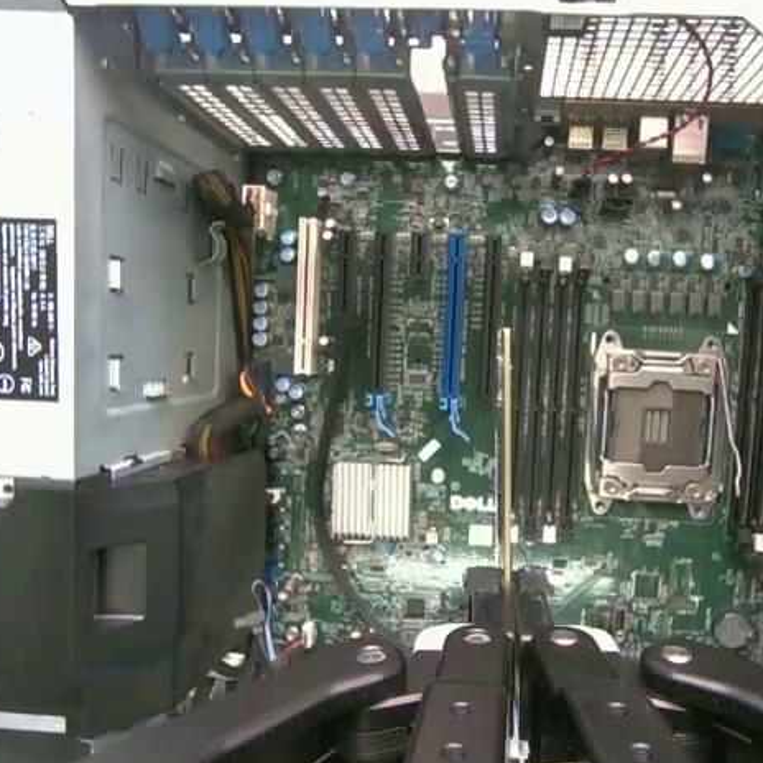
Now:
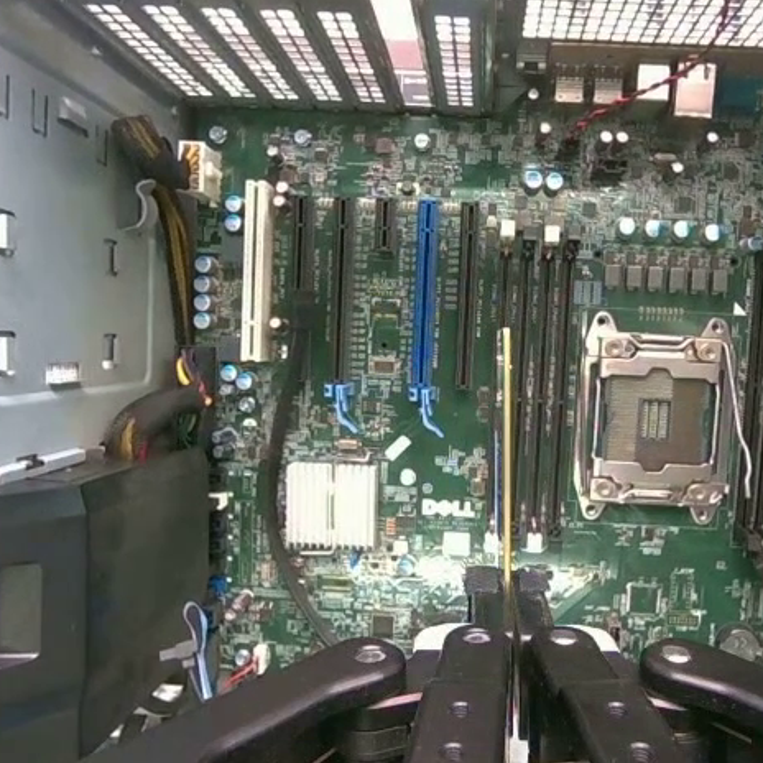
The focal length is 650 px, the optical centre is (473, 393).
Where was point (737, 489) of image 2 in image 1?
[730, 488]
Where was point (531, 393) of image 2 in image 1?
[547, 403]
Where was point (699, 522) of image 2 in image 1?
[696, 517]
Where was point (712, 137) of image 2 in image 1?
[707, 177]
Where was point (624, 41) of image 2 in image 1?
[627, 99]
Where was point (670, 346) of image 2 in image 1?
[670, 361]
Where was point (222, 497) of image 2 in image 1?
[276, 492]
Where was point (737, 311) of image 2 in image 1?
[730, 330]
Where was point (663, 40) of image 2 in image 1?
[661, 97]
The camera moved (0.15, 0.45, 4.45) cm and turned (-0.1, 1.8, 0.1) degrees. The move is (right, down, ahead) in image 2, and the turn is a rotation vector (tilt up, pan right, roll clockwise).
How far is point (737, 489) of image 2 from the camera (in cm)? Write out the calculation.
Match in image 1: (730, 488)
Lens distortion: small
Corrected for the turn = (730, 488) rotated by (0.1, -1.8, -0.1) degrees = (707, 485)
Disparity in x = 707 − 737 = -30 px
Pixels from centre = 707 − 473 = 234 px
Depth = (focal length × move right − pixels from centre × move ahead) ÷ disparity = (650 × 0.15 − 234 × 4.45) ÷ (-30) = (97.5 − 1041.3) ÷ (-30) = -943.8 ÷ (-30) = 31.5 cm
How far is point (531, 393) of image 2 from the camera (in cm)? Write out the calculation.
Match in image 1: (547, 403)
Lens distortion: small
Corrected for the turn = (547, 403) rotated by (0.1, -1.8, -0.1) degrees = (526, 402)
Disparity in y = 402 − 393 = 9 px, too small to triangulate
Estimated depth ≈ 32.0 cm
